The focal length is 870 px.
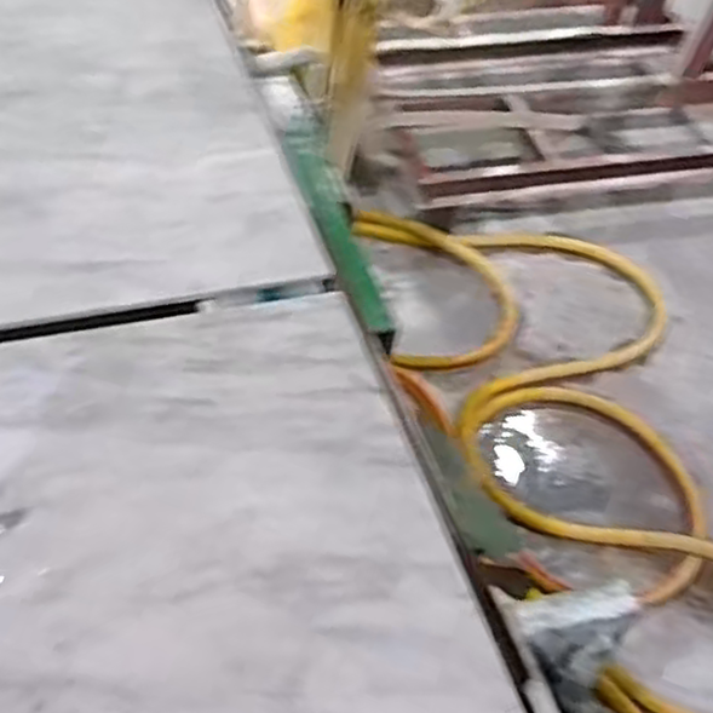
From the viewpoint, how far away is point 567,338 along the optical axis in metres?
1.960

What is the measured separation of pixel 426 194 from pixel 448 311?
1.081 feet

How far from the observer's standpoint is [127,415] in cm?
79.8

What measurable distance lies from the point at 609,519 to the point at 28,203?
48.19 inches

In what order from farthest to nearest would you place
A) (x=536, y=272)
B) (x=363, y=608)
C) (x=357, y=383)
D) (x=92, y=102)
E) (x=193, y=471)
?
(x=536, y=272) > (x=92, y=102) > (x=357, y=383) > (x=193, y=471) > (x=363, y=608)

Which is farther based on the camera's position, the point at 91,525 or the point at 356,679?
the point at 91,525

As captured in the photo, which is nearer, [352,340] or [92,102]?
[352,340]

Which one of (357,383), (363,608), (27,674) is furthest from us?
(357,383)

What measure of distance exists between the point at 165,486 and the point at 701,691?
117.0cm

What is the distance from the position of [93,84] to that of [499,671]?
36.47 inches

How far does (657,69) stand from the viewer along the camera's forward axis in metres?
2.510

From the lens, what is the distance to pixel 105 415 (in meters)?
0.797

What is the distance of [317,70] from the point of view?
1405mm

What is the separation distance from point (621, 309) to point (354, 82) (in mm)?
900

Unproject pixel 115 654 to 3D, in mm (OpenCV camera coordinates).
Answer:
(-184, 228, 640)

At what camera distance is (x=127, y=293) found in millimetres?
953

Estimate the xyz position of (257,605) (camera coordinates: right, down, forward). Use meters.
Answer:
(-0.080, 0.200, 0.680)

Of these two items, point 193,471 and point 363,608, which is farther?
point 193,471

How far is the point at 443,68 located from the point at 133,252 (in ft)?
6.389

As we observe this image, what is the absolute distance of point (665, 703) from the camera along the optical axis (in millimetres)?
1521

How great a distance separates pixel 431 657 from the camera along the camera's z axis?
664 mm

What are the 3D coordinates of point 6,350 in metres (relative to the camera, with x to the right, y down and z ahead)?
(-0.350, -0.005, 0.849)

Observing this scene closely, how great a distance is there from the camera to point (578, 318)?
2.013m
